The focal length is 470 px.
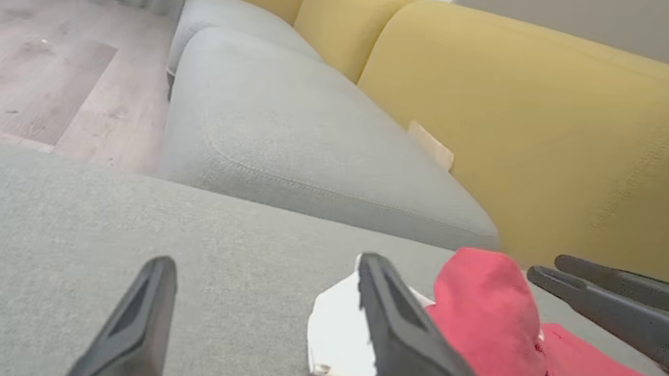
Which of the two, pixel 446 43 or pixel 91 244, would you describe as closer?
pixel 91 244

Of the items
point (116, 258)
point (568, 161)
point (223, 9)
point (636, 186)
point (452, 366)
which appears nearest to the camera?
point (452, 366)

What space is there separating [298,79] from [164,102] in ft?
2.656

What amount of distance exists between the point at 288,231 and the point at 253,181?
0.240 metres

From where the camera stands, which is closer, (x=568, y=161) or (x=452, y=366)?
(x=452, y=366)

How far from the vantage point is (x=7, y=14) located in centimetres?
196.1

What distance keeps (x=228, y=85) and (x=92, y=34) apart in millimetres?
1709

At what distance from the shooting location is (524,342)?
275mm

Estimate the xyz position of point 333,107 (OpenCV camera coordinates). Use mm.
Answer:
(-6, -169, 1025)

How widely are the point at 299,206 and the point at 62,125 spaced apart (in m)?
0.929

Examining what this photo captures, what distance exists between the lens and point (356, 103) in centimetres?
120.9

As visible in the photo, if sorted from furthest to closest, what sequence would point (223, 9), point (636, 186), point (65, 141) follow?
point (223, 9) → point (65, 141) → point (636, 186)

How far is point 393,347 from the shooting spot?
0.080m

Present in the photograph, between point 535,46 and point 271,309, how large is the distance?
0.923 meters

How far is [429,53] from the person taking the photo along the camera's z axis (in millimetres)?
1360

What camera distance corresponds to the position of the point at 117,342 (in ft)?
0.240

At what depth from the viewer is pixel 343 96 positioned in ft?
3.895

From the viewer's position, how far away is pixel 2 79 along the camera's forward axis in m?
1.352

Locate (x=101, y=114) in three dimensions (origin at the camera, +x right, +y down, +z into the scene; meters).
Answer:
(-0.729, -0.236, 1.412)

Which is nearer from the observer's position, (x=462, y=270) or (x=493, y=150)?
(x=462, y=270)

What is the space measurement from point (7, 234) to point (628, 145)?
2.703ft

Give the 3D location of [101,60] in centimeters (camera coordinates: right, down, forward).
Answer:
(-98.1, -54.6, 191.5)

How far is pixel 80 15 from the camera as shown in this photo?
8.119 ft
